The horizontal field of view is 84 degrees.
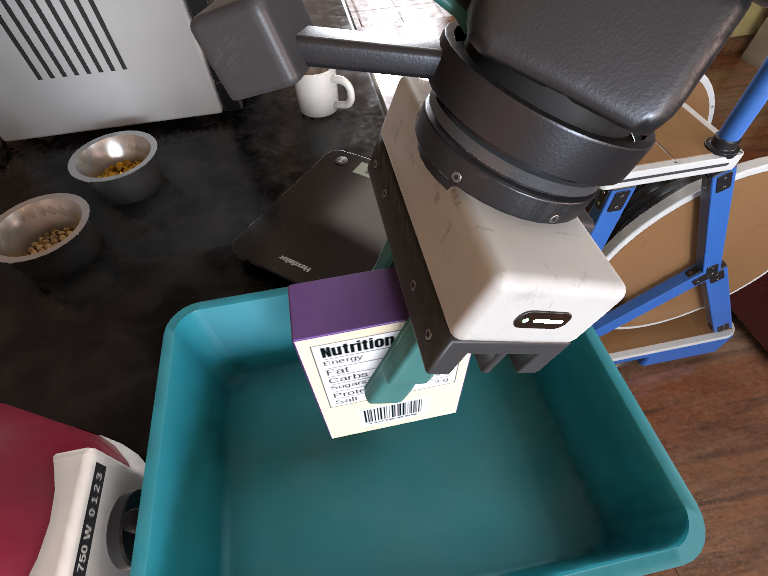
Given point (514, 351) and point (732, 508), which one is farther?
point (732, 508)

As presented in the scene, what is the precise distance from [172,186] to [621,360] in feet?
4.06

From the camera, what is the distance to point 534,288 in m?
0.11

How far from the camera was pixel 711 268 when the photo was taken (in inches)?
37.93

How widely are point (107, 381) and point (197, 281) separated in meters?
0.13

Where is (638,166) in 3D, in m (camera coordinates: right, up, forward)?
(0.408, 0.195, 0.687)

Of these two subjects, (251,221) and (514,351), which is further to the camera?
(251,221)

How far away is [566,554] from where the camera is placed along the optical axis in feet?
1.01

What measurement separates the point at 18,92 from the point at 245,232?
0.41 meters

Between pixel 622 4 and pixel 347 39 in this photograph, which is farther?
pixel 347 39

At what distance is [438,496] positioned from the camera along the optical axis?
0.33 meters

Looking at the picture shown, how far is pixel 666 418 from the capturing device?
1.27 m

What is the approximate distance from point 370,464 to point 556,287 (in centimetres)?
28.3

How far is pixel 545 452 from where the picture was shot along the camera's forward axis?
352 mm

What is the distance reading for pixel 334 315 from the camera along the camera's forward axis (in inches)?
7.37

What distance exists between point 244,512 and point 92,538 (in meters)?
0.11

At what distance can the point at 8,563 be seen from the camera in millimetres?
210

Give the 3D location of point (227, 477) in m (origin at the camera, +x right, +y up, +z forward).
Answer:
(-0.127, -0.154, 0.347)

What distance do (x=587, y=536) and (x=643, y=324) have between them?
109.6cm

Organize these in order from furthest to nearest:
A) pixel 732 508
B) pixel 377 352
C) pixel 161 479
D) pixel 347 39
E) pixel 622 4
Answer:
1. pixel 732 508
2. pixel 161 479
3. pixel 377 352
4. pixel 347 39
5. pixel 622 4

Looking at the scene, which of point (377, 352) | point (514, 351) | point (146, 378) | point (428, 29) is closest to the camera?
point (514, 351)

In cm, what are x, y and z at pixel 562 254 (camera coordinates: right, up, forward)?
(5.1, 1.0, 12.3)

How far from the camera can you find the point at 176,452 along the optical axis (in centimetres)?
28.5
